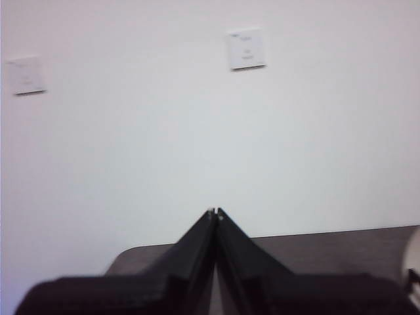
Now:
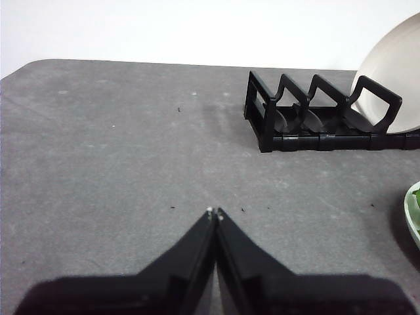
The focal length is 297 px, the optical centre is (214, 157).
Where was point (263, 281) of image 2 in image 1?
on the gripper
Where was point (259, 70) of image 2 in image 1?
[310, 238]
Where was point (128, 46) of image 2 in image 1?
hidden
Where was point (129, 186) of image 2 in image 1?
out of view
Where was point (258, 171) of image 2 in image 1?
out of view
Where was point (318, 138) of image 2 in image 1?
out of view
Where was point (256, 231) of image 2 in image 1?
out of view
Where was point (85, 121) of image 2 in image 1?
out of view
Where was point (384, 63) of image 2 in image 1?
out of view
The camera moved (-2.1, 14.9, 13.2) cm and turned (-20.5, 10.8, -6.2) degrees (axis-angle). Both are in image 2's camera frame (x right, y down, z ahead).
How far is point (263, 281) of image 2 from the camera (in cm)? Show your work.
Same point in image 1: it moves with the camera, so can't triangulate
Depth ≈ 5.6 cm
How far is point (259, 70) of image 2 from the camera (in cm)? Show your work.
Same point in image 1: (310, 238)
Lens distortion: small
Corrected for the turn = (310, 238) rotated by (20.5, -10.8, 6.2) degrees = (245, 135)
Disparity in y = 135 − 70 = 65 px
Pixels from centre = 135 − 157 = -22 px
Depth = (focal length × move down − pixels from centre × move ahead) / disparity = (297 × 14.9 − (-22) × 13.2) / 65 = (4425.3 − (-290.4)) / 65 = 4715.7 / 65 = 72.5 cm
